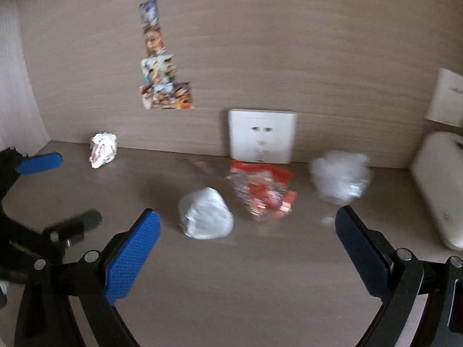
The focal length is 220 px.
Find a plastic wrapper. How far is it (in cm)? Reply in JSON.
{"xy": [260, 185], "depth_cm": 24.8}
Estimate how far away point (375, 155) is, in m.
0.296
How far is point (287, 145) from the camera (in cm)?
30.2
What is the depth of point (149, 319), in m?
0.140
